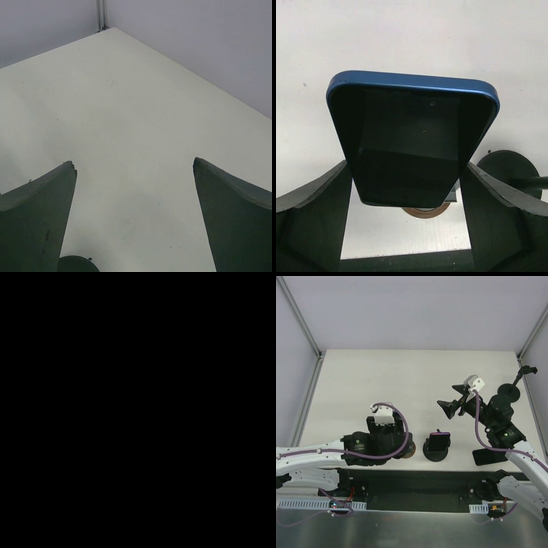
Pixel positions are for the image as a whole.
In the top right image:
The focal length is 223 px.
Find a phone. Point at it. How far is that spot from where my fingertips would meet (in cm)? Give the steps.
Where the fingertips would meet: at (407, 165), depth ≈ 14.9 cm
Phone: at (411, 141), depth ≈ 11.4 cm
Forward = object depth - fingertip depth = 11.4 - 14.9 = -3.5 cm
Right of the fingertips ≈ 0.3 cm
Down from the fingertips ≈ -1.6 cm
Total distance = sqrt(forward^2 + right^2 + down^2) = sqrt((-3.5)^2 + 0.3^2 + (-1.6)^2) = 3.9 cm
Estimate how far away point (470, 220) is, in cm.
12.5
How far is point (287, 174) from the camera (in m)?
0.33
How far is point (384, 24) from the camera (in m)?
0.41
